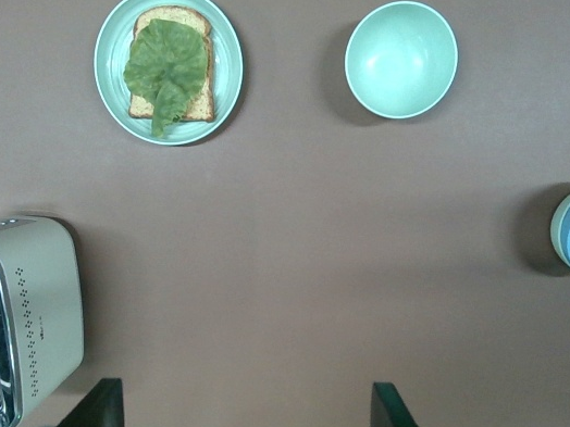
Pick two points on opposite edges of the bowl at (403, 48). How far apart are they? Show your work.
True span ≈ 13.5 cm
Edges: (345, 59), (457, 59)
Span in the image = 457 - 345 = 112 px
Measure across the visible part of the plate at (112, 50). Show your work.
True span ≈ 19.8 cm
Edges: (94, 65), (242, 65)
Span in the image = 242 - 94 = 148 px
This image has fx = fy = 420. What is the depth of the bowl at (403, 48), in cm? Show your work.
Distance from the camera = focal length · true span / span in the image = 420 · 13.5 / 112 = 50.6 cm
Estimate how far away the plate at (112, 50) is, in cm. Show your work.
Distance from the camera = focal length · true span / span in the image = 420 · 19.8 / 148 = 56.2 cm
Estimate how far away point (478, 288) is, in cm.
61.3
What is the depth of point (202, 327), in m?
0.65
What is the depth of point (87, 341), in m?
0.67
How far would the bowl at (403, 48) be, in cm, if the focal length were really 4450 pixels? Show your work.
Distance from the camera = focal length · true span / span in the image = 4450 · 13.5 / 112 = 536.4 cm
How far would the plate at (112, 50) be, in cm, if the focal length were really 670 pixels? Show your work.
Distance from the camera = focal length · true span / span in the image = 670 · 19.8 / 148 = 89.6 cm
